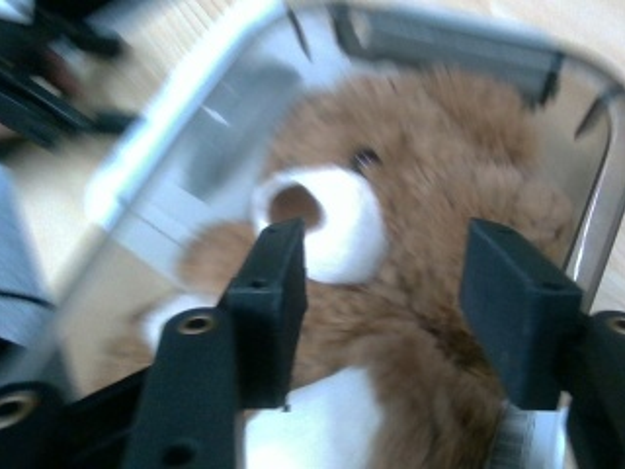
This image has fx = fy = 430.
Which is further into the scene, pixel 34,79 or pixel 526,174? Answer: pixel 34,79
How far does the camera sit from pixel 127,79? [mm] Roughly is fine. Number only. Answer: 414
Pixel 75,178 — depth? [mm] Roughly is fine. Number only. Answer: 376
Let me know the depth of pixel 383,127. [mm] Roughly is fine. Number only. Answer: 173
